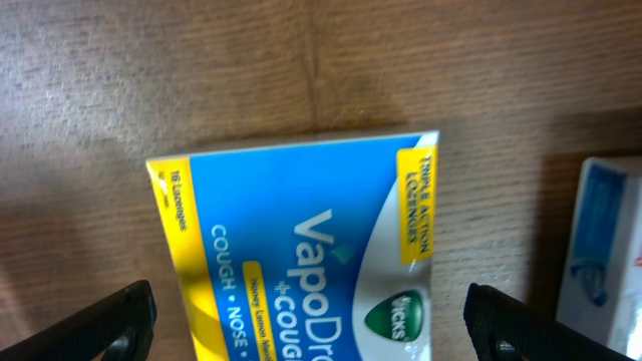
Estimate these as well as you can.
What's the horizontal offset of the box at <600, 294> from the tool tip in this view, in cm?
right: 9.8 centimeters
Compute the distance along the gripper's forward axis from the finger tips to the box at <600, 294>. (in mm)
roughly 14 millimeters
